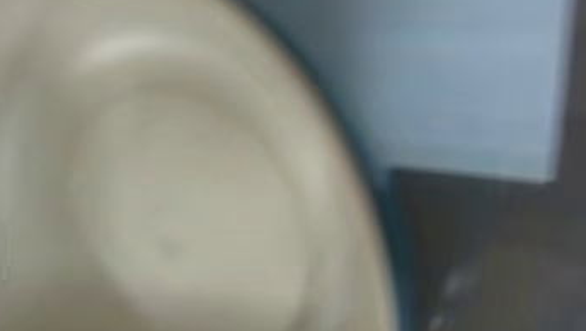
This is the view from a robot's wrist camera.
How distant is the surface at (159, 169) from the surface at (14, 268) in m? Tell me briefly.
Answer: Just about 0.082 m.
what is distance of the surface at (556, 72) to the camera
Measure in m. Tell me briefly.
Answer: The surface at (556, 72) sits about 0.153 m away.
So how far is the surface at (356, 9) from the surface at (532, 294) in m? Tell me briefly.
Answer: Somewhere around 0.106 m.
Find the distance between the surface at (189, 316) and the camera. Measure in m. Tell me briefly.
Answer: Maybe 0.224 m.
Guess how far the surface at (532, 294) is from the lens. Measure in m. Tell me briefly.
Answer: It's 0.169 m away.
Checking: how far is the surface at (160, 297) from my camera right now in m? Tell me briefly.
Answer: 0.230 m from the camera.
